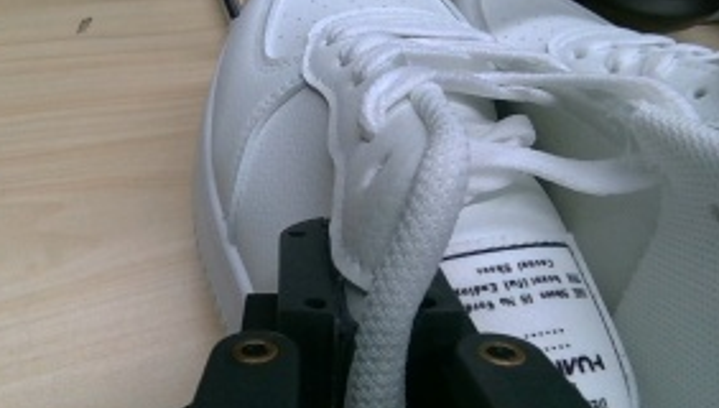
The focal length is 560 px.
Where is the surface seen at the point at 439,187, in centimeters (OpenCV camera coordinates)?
(1.2, -0.2, 8.9)

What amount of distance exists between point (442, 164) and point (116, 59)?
0.780ft

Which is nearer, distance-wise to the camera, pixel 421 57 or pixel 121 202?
pixel 421 57

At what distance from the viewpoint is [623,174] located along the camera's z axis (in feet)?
0.40

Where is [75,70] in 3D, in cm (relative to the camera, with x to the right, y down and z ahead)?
(-14.0, -6.6, 26.4)

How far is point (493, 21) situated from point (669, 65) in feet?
0.27

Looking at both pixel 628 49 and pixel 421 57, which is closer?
pixel 421 57

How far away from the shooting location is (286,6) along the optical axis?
0.19 metres

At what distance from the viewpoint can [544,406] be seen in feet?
0.21

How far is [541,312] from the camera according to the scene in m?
0.12

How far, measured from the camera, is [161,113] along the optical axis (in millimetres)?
256

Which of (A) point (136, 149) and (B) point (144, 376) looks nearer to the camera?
(B) point (144, 376)

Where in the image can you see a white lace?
(406,317)

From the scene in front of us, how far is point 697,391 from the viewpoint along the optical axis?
105 millimetres

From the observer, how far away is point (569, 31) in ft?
0.77

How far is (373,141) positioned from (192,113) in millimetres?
168

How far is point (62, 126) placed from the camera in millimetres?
239

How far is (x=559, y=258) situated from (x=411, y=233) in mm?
61
